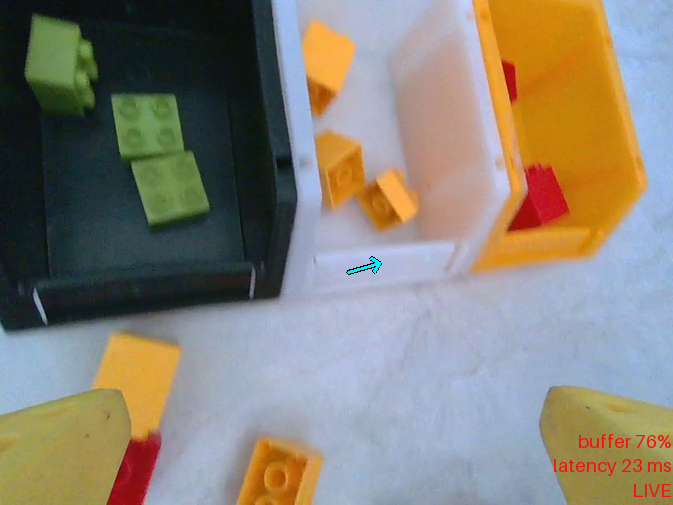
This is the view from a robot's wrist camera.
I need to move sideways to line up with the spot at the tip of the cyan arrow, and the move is 2.6 centimetres right.
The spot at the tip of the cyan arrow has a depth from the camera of 22.7 centimetres.
